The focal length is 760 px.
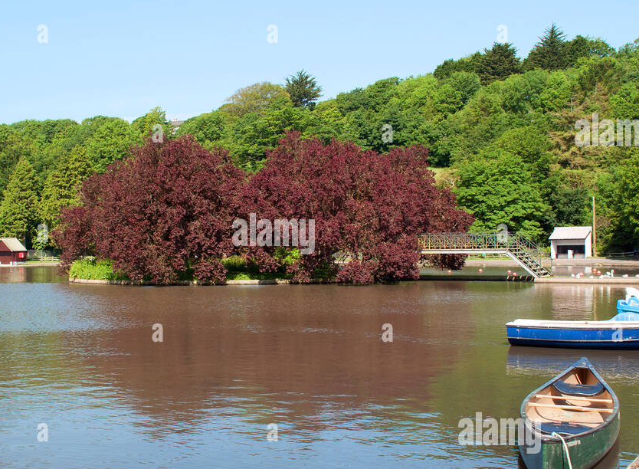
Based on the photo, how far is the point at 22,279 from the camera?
246 ft

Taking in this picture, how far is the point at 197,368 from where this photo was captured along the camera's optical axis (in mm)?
23911

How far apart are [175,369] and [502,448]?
11973 millimetres

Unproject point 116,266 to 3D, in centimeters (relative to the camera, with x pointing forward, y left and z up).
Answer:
(6388, 1734, -271)

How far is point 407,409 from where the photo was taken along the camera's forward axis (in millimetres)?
18421

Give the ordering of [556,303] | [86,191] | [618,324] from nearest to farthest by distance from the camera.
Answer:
[618,324] < [556,303] < [86,191]

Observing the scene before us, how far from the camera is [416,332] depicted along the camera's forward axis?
32132 millimetres

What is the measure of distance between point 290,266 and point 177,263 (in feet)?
30.7

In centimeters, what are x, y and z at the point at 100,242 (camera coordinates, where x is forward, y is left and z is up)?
(6426, 1883, -68)

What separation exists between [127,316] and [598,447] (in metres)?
29.8

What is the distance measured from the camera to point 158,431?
53.5ft

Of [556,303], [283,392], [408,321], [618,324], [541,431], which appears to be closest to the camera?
[541,431]

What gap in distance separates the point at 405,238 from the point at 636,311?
31.1m

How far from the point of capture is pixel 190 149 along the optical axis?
63704mm

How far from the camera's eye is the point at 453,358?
25.7 meters

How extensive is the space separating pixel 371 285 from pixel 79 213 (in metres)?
31.3

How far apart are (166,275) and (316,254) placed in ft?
40.7

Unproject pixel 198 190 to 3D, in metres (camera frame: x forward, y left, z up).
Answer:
(61.75, 9.95, 3.60)

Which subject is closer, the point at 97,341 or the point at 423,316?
the point at 97,341

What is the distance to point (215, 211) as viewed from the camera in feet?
208

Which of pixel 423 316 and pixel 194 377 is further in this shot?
pixel 423 316

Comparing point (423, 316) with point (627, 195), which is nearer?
point (423, 316)

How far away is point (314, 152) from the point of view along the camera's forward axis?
65.6 meters
